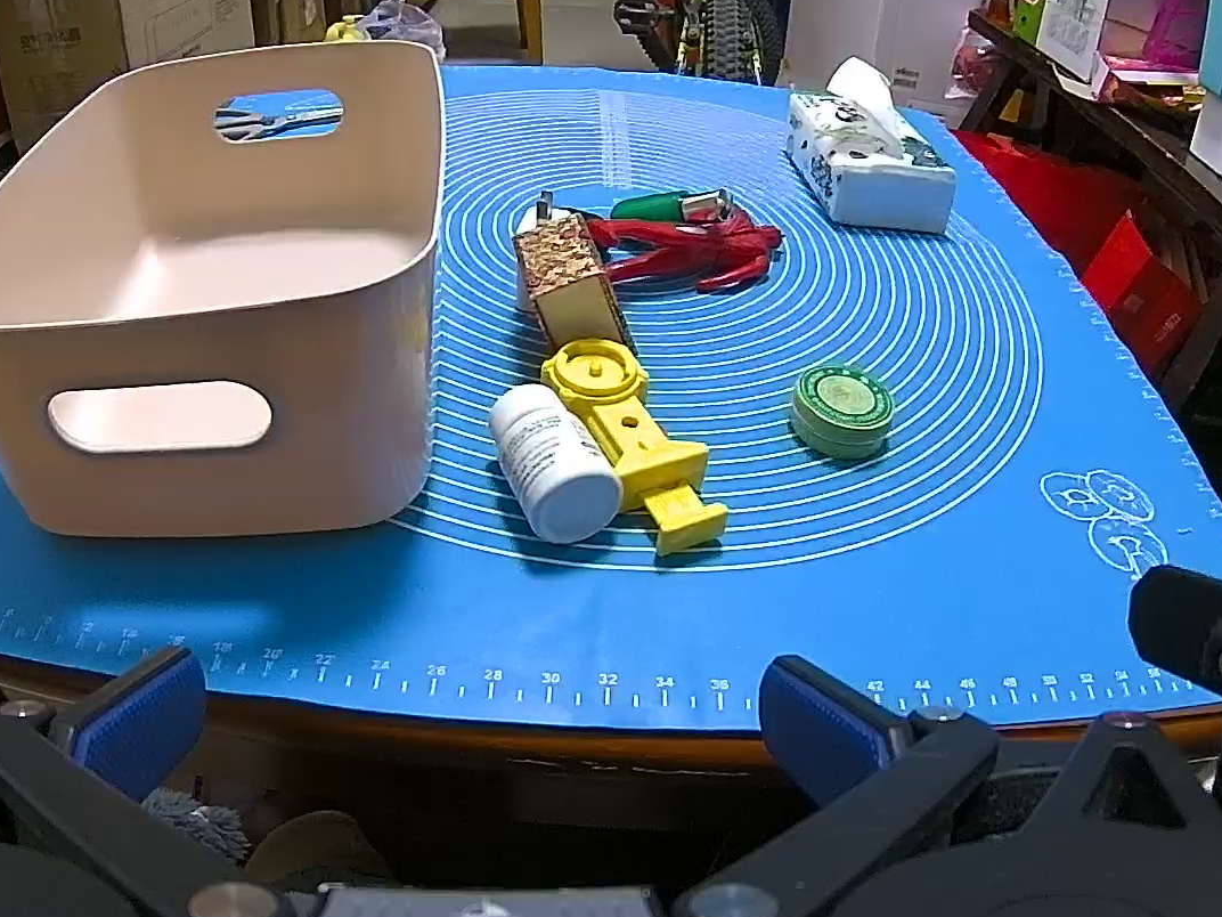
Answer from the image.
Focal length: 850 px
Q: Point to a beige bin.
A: (212, 316)
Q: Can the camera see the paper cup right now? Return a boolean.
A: false
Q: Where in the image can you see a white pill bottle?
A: (556, 461)
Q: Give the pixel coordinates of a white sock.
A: white sock not found
